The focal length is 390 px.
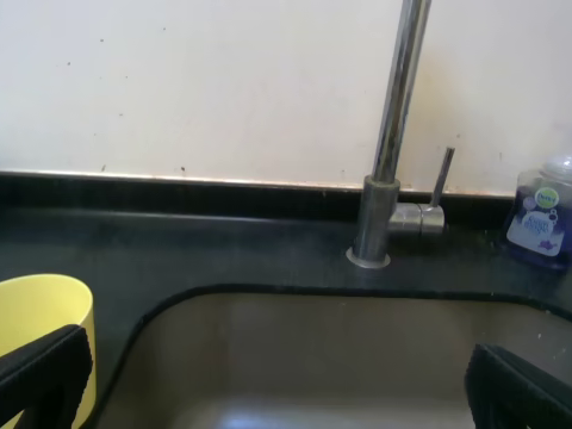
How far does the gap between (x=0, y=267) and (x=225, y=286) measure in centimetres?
23.7

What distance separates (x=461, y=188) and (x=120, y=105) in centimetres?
45.4

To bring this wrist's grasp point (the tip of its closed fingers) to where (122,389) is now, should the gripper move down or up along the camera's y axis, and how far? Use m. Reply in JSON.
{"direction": "down", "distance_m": 0.097}

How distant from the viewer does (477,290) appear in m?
0.412

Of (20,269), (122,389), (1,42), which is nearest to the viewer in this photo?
(122,389)

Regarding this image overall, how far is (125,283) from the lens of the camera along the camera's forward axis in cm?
38.7

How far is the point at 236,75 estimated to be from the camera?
459 mm

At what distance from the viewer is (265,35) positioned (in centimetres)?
44.1

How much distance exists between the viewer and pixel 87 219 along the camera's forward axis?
497mm

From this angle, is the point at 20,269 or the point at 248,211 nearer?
the point at 20,269

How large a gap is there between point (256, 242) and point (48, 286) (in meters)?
0.255

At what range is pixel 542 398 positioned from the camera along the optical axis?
0.231ft

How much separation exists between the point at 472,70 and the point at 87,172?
0.497 metres

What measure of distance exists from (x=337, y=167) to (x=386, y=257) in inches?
5.34

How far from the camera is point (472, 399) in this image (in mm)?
96

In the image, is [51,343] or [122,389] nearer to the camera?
[51,343]

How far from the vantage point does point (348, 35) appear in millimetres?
443

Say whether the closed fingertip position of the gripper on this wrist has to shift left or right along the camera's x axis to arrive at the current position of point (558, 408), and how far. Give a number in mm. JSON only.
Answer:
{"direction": "right", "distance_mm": 48}

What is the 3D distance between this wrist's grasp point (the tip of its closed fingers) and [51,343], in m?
0.052

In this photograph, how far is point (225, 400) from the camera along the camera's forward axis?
44.5cm

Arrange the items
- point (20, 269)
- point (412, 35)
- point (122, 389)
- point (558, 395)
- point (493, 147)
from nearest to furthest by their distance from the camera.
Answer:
point (558, 395) → point (122, 389) → point (412, 35) → point (20, 269) → point (493, 147)

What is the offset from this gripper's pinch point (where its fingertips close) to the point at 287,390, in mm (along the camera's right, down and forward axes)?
(4, 169, 355)

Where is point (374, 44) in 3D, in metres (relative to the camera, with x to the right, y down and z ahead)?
(0.101, -0.194, 0.448)

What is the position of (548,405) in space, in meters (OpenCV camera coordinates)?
(0.046, 0.034, 0.069)

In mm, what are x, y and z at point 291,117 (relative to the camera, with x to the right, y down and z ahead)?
(6, -120, 483)

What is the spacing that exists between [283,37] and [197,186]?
0.208 metres

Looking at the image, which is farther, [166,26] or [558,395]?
[166,26]
